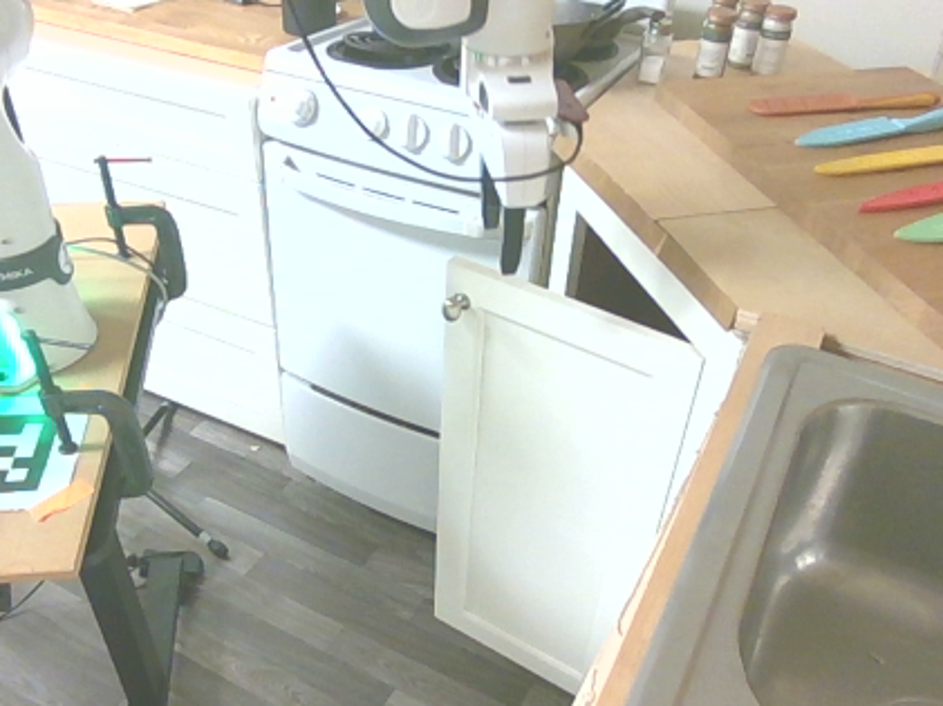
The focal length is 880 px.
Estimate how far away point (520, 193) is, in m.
0.817
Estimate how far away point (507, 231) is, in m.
0.890
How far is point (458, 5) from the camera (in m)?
0.754
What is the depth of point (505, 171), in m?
0.803
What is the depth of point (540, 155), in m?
0.801
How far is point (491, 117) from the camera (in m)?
0.786
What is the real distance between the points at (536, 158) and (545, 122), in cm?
3.3
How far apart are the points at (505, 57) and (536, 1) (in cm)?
5.4
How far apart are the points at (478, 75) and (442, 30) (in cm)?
5.9
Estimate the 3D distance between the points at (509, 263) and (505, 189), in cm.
12.2
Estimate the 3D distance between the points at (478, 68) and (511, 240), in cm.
17.5
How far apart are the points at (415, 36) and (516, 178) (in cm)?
15.2
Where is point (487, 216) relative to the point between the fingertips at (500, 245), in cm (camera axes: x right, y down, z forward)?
-1.4, -3.6, 2.1
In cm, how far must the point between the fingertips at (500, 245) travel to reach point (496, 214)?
4.3
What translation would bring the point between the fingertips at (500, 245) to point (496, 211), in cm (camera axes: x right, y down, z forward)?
-0.4, -4.0, 1.9
